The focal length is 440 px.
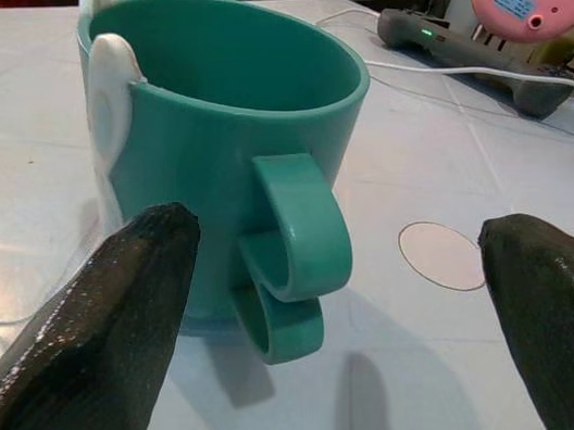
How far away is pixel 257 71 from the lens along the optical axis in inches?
6.50

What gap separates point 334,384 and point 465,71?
1.161 ft

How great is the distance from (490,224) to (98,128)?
95 millimetres

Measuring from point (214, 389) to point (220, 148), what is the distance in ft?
0.28

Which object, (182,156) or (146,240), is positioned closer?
(146,240)

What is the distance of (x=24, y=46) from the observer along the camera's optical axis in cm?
30.3

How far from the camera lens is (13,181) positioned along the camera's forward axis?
0.20 meters

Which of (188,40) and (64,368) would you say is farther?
(188,40)

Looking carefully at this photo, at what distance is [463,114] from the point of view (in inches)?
14.40

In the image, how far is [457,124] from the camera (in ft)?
1.14

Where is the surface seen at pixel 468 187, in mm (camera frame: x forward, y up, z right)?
(275, 18, 115)

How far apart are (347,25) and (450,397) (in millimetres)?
448

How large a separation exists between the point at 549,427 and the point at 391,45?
45.0cm

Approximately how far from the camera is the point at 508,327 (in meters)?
0.09

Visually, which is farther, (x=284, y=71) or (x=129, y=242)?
(x=284, y=71)

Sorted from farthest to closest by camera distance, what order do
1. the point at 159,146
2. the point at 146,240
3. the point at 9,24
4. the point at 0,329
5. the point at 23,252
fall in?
the point at 9,24, the point at 23,252, the point at 0,329, the point at 159,146, the point at 146,240

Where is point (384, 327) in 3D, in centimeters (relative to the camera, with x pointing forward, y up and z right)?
(17.7, -4.5, 3.9)

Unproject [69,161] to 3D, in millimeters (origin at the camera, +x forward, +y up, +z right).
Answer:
(217, 27, -109)

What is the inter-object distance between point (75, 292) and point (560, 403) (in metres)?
0.08

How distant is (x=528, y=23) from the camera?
1.394 ft

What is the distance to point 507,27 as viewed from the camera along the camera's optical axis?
437 mm

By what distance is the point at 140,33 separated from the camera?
0.14 metres

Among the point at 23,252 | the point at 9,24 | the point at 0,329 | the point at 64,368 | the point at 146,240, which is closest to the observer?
the point at 64,368
